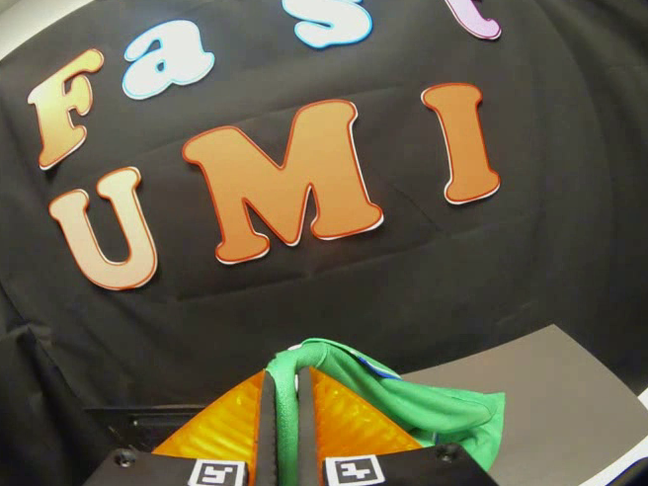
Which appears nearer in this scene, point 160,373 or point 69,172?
point 69,172

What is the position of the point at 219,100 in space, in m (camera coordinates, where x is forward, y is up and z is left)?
(0.604, 0.360, 0.220)

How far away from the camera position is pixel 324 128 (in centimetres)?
63.1

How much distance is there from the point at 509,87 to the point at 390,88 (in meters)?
0.359

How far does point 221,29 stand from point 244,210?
0.523m

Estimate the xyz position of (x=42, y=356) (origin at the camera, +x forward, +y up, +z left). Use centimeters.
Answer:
(60.8, -41.0, 82.9)

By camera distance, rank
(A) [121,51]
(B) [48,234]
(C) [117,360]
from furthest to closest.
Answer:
(C) [117,360], (B) [48,234], (A) [121,51]

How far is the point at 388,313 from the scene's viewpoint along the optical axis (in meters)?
0.743

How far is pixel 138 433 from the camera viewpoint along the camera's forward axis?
0.395 meters

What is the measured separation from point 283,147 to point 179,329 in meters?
0.572

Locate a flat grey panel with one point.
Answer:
[558, 414]

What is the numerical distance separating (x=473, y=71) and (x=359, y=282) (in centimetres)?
67.4

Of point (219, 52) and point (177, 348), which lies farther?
point (177, 348)

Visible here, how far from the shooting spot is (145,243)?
669 mm

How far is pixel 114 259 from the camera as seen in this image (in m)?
0.677

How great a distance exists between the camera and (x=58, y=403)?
602mm

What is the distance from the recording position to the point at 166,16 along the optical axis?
0.536 m

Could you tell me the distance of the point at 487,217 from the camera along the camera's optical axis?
704 millimetres
